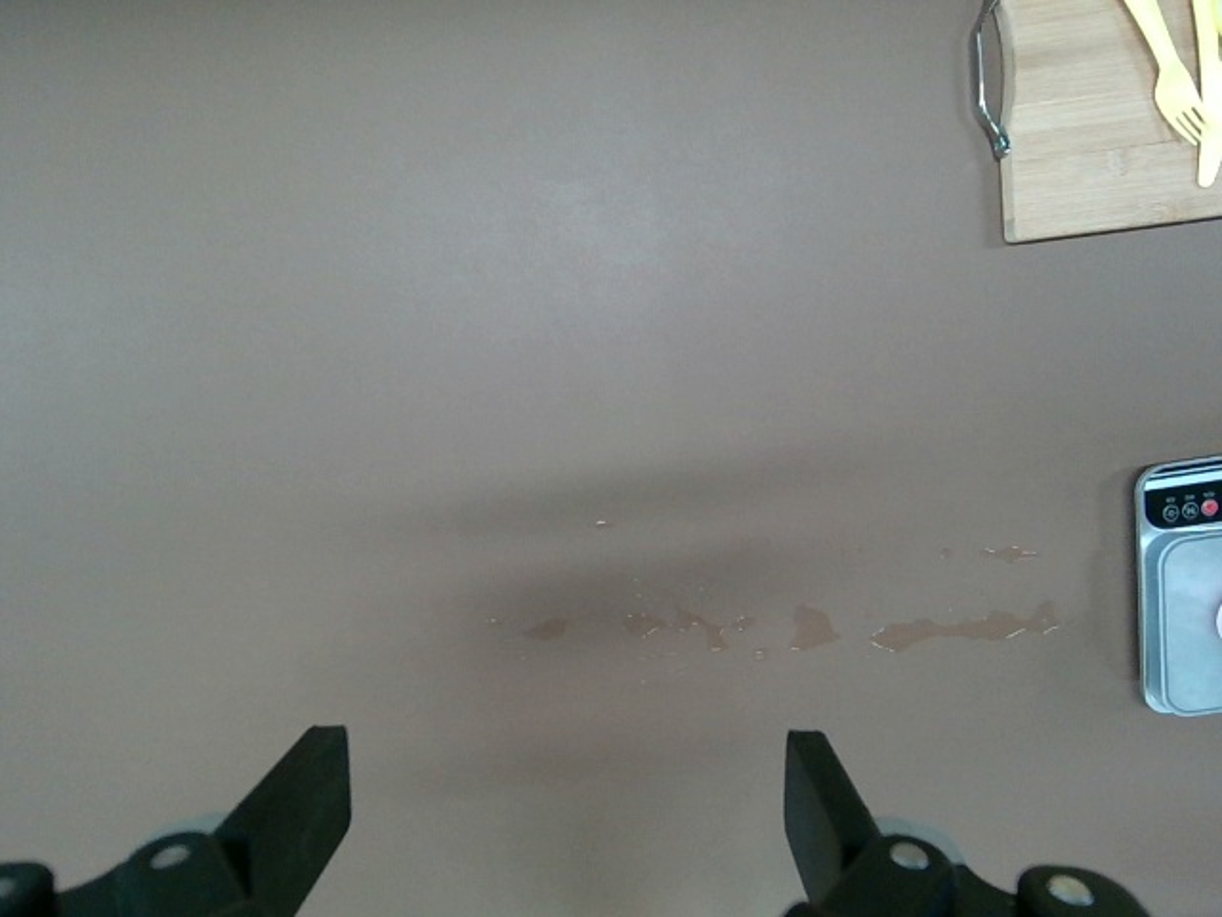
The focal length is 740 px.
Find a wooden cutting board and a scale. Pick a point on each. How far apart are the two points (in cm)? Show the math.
Wooden cutting board: pixel (1096, 163), depth ≈ 51.6 cm
Scale: pixel (1180, 491), depth ≈ 54.8 cm
Difference across the image ≈ 24.7 cm
Depth difference = 54.8 - 51.6 = 3.2 cm
Distance = √(difference across the image² + depth difference²) = √(24.7² + 3.2²) = 24.9 cm
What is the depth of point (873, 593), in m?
0.582
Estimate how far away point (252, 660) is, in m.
0.587
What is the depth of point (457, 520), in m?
0.569
